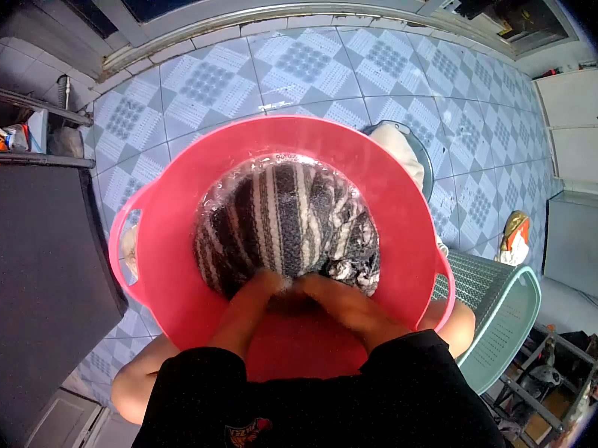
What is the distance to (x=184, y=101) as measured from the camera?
54.9cm

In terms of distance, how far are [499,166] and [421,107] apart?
1.637ft

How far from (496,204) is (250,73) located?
108.0 cm

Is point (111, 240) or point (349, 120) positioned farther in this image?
point (349, 120)

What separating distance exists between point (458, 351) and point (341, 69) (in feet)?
2.531

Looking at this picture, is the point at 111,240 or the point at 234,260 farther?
the point at 234,260

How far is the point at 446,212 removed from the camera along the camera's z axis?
693 millimetres

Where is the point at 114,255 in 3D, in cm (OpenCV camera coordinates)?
(-22.4, 3.7, 21.3)

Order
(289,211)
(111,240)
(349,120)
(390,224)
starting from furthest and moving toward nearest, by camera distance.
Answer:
(349,120)
(390,224)
(289,211)
(111,240)

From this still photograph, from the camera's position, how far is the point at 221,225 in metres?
0.428

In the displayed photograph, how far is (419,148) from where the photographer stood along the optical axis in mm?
557

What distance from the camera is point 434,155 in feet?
2.144

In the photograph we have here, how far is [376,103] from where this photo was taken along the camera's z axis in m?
0.613

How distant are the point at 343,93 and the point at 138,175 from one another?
0.663 meters

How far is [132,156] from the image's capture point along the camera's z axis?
1.816ft

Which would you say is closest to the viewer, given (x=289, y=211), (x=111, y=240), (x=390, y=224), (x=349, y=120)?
(x=111, y=240)

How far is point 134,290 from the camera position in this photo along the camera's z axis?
0.811 ft

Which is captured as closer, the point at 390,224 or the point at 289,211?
the point at 289,211

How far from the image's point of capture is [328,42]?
56.5 cm

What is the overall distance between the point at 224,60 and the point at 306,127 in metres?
0.353

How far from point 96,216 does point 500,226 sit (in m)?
1.586

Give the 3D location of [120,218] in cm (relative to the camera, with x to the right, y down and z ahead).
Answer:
(-21.1, -0.9, 21.4)

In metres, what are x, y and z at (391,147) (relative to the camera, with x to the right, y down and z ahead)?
(0.208, -0.172, 0.466)
